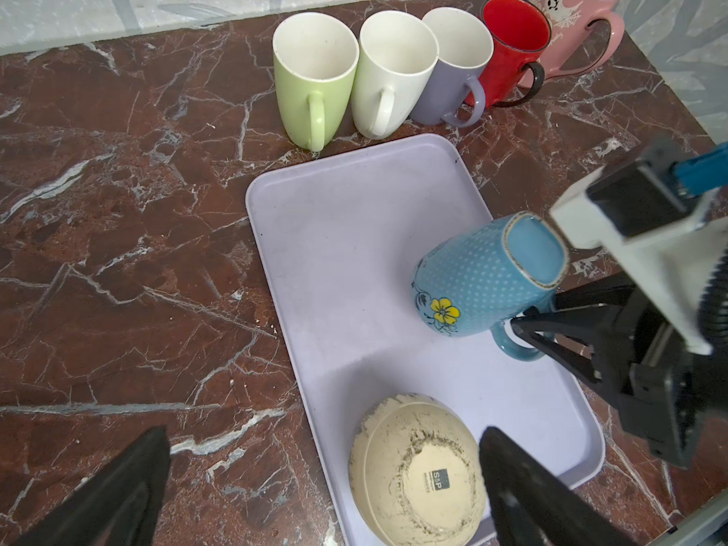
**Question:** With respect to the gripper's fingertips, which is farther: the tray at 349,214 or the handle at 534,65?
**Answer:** handle

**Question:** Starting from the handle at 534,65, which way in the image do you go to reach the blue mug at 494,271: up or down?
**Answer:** down

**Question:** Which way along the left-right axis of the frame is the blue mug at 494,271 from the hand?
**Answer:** right

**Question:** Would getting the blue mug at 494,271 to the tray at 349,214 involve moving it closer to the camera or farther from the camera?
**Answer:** farther

